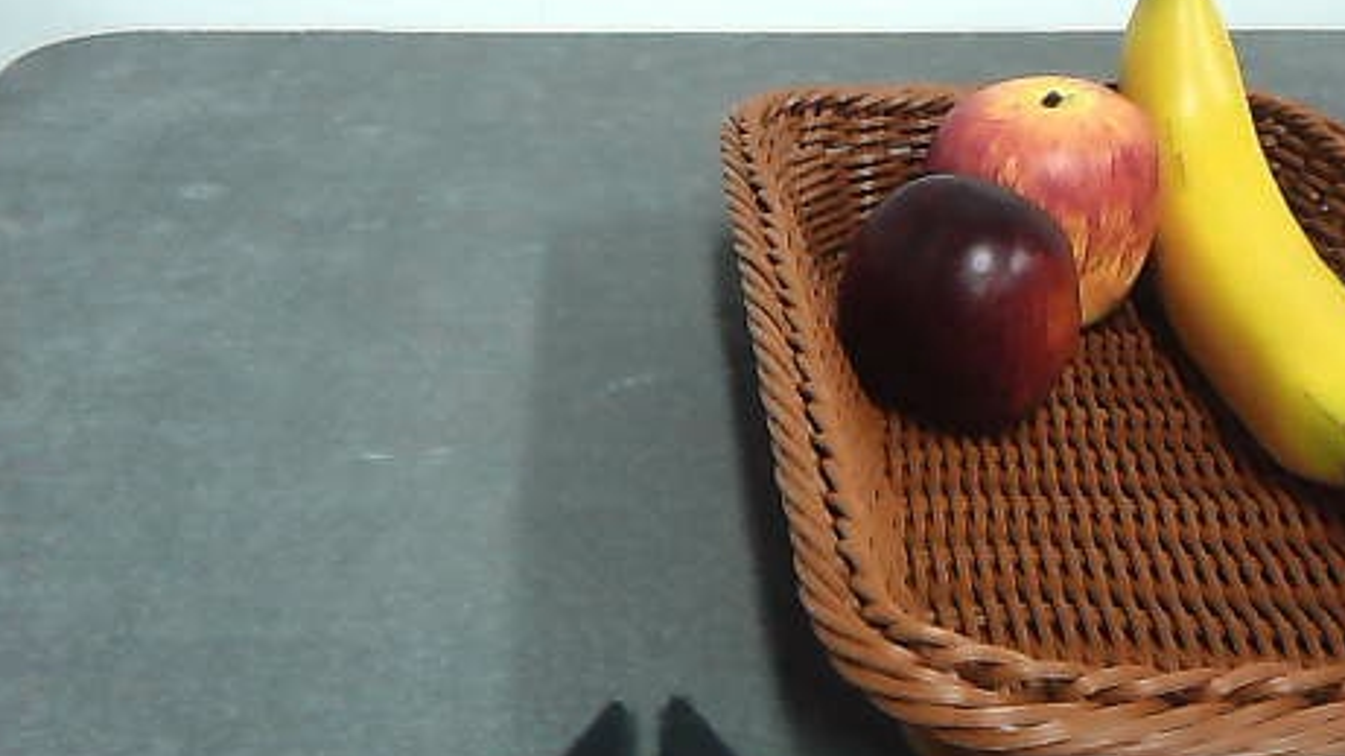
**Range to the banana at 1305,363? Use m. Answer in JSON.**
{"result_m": 0.327}

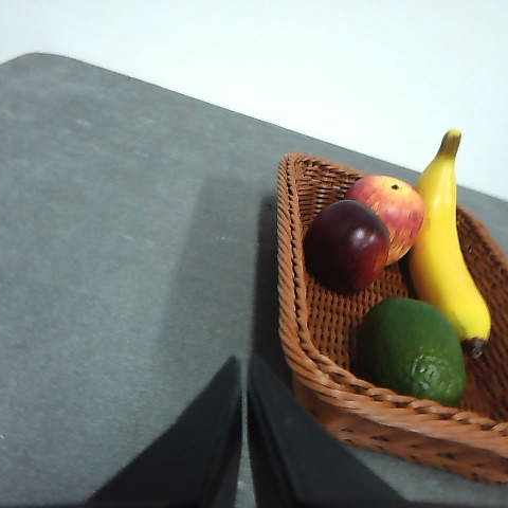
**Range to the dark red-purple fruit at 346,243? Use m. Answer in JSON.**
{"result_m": 0.340}

